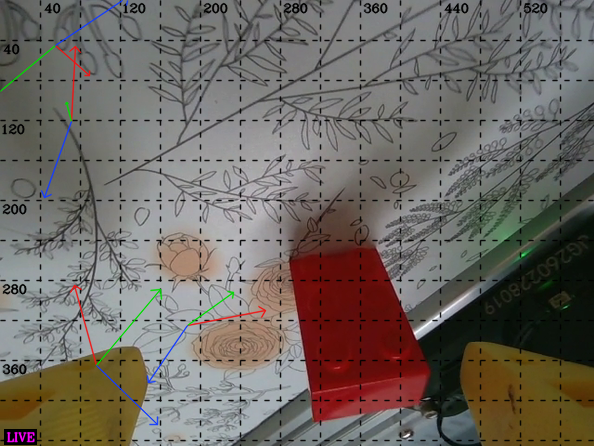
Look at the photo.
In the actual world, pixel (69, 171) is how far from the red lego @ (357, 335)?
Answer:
roughly 9.0 centimeters
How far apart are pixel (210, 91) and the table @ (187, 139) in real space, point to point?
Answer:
roughly 1.5 centimeters
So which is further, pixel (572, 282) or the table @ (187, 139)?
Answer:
pixel (572, 282)
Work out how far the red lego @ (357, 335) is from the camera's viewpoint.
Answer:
roughly 10.1 centimeters
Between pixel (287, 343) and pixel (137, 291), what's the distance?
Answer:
roughly 6.8 centimeters
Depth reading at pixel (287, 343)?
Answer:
roughly 16.0 centimeters
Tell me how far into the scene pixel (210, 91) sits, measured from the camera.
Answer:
roughly 8.8 centimeters
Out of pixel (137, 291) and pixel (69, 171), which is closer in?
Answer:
pixel (69, 171)
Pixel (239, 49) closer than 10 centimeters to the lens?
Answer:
yes
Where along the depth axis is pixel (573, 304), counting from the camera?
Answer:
roughly 13.4 centimeters
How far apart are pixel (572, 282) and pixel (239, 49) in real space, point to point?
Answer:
roughly 14.4 centimeters
